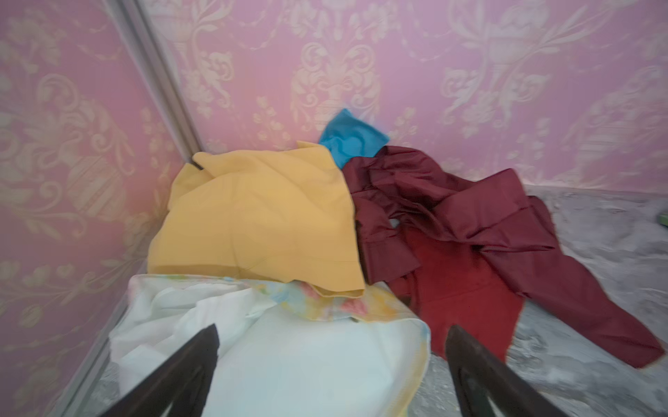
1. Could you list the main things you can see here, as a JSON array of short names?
["yellow cloth", "white cloth with floral edge", "maroon cloth", "red cloth", "blue cloth", "grey marbled surface", "pink patterned wall", "black gripper fingers"]
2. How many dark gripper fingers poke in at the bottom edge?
Two
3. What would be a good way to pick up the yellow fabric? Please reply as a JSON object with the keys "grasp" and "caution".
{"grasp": "pinch a raised fold or a free edge and lift slowly", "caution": "it overlaps other fabric, so avoid pinching or dragging the pieces next to it"}
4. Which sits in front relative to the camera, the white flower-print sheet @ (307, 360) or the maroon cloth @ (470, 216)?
The white flower-print sheet.
